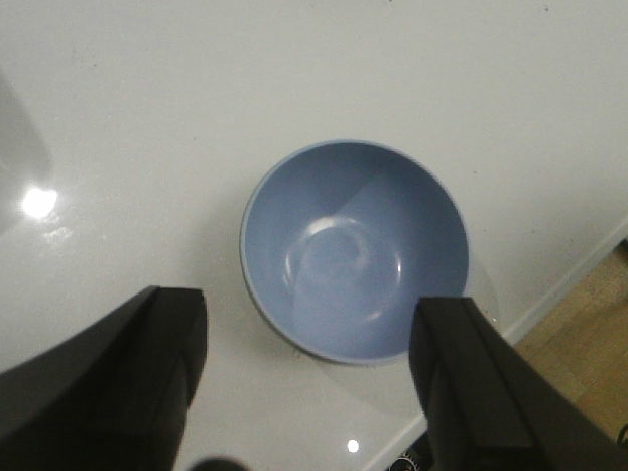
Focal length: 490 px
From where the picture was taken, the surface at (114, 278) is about 33.8 centimeters away.
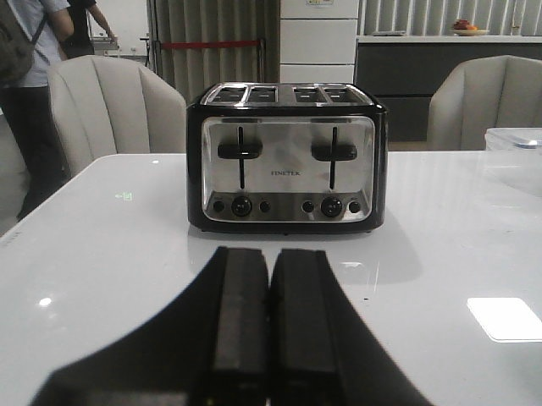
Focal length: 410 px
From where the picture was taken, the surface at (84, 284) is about 45.7 centimeters away.
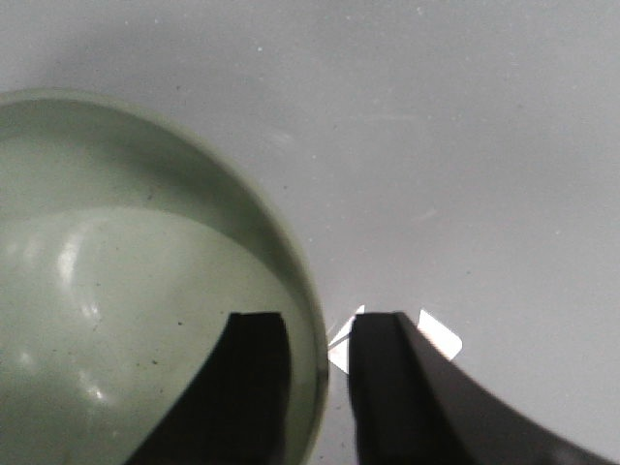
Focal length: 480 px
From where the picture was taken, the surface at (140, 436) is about 16.8 centimeters away.
